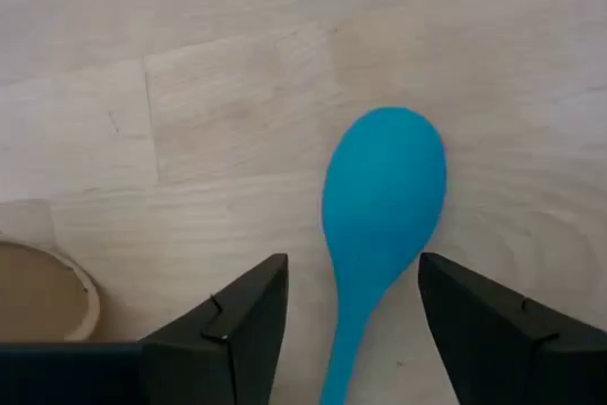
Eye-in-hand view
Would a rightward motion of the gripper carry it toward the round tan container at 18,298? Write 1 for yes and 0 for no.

0

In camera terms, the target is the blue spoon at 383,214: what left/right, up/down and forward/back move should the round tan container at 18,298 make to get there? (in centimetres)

11.9 cm to the right, then 2.8 cm up, then 1.5 cm back

